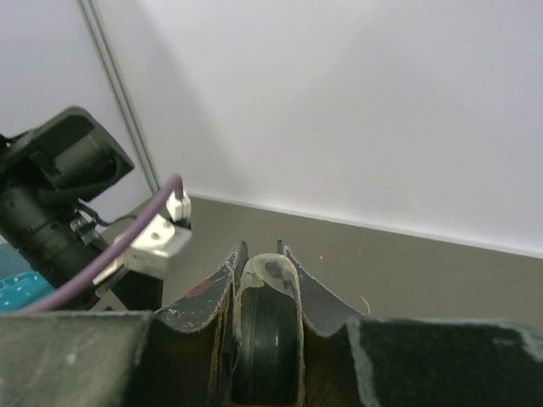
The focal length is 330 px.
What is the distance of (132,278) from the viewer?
344mm

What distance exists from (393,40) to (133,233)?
517 millimetres

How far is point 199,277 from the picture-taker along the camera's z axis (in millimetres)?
656

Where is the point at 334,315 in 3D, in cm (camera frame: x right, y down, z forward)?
(1.6, 2.7, 8.3)

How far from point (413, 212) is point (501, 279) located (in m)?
0.197

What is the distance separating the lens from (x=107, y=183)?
0.287m

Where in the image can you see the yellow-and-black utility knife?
(267,322)

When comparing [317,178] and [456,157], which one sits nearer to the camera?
[456,157]

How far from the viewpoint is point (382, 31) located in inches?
21.40

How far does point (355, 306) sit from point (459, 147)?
33.1 centimetres

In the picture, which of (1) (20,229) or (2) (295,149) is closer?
(1) (20,229)

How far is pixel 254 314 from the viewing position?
0.279 feet

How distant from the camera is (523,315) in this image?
488 mm

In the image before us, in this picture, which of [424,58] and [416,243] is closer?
[424,58]

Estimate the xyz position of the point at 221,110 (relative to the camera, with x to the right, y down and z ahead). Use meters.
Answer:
(-0.118, -0.224, 0.779)

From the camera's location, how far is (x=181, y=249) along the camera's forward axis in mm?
261

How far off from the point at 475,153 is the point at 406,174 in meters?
0.122

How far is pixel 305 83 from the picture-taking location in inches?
25.62
